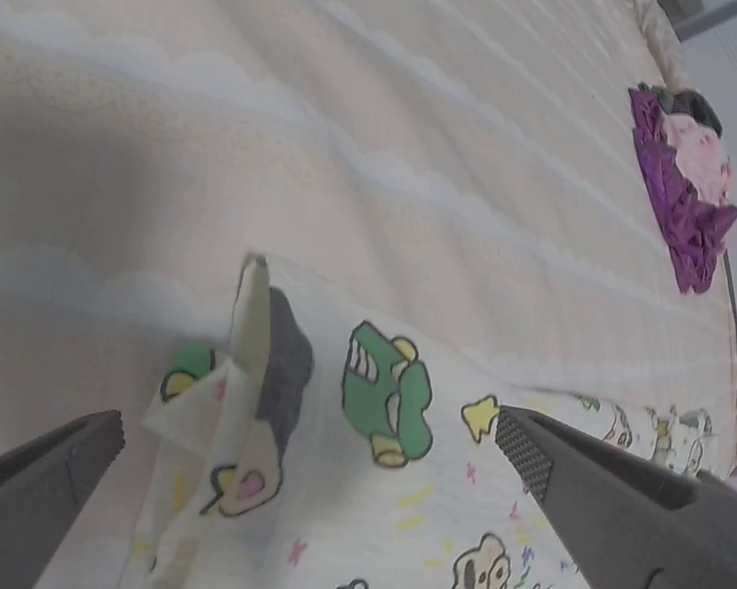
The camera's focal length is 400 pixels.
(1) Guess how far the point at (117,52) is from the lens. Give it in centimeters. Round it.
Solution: 10 cm, roughly.
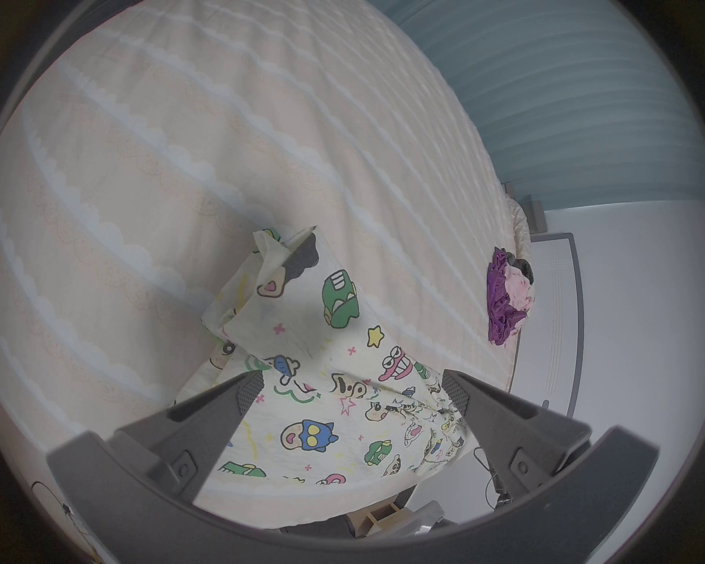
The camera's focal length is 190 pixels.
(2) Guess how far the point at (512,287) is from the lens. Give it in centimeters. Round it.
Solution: 57 cm, roughly.
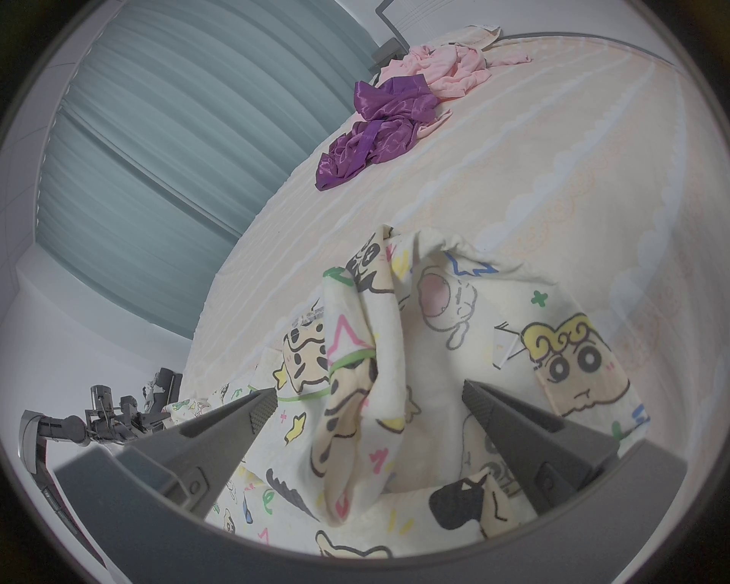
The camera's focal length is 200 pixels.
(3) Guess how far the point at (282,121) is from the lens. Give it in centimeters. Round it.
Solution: 98 cm, roughly.
